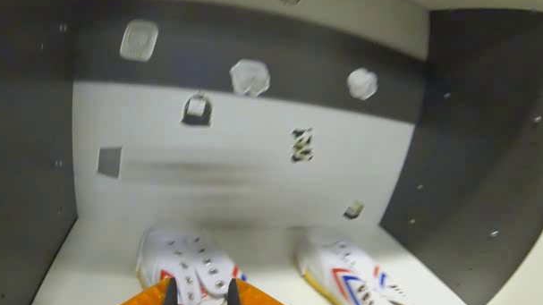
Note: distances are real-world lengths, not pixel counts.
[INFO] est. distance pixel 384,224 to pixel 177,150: 37 cm
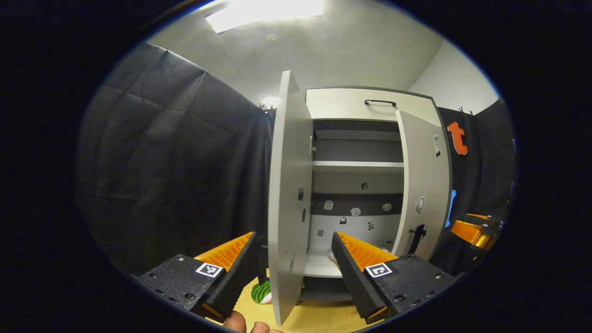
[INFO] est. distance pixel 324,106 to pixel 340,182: 39 cm
